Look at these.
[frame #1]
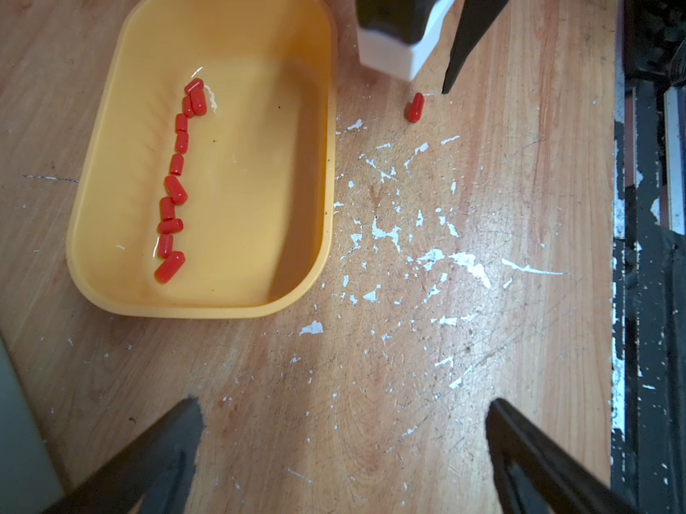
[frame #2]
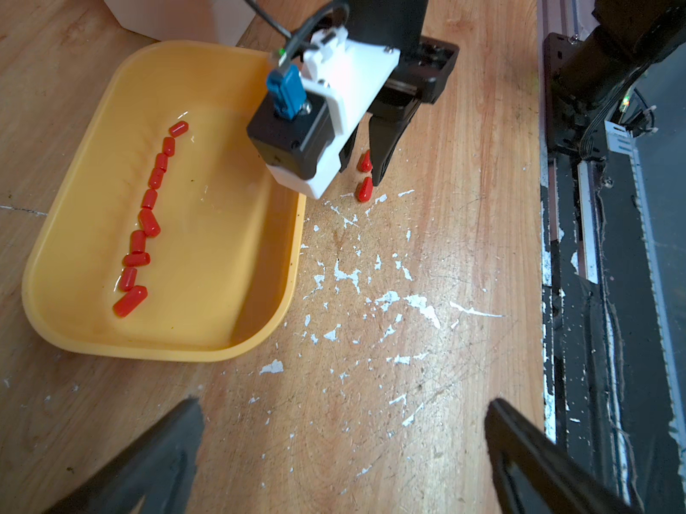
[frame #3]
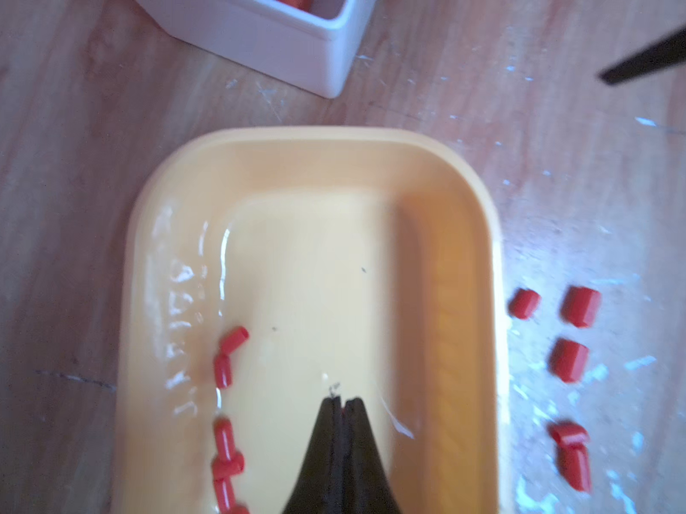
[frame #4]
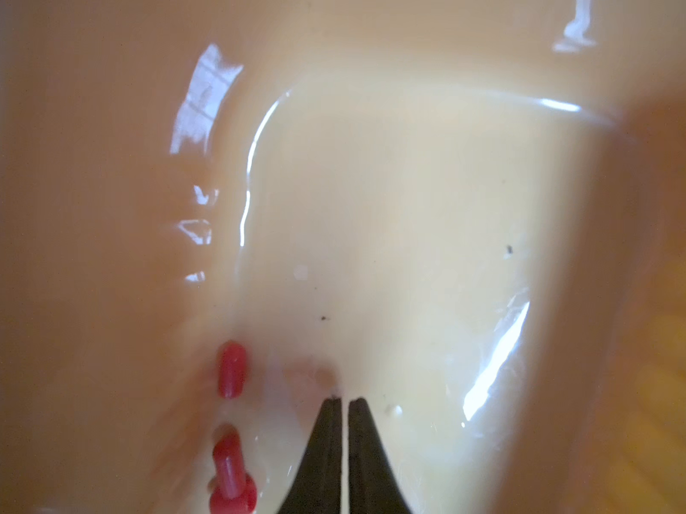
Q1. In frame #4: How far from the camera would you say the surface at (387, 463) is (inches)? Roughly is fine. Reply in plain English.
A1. It's about 3 inches away.

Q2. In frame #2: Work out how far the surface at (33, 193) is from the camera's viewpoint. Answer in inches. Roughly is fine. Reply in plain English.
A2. 10 inches.

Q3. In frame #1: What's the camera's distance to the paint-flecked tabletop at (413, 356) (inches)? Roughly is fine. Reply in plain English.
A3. The camera is 9 inches from the paint-flecked tabletop at (413, 356).

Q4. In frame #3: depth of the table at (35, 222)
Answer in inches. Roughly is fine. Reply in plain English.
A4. The camera is 7 inches from the table at (35, 222).

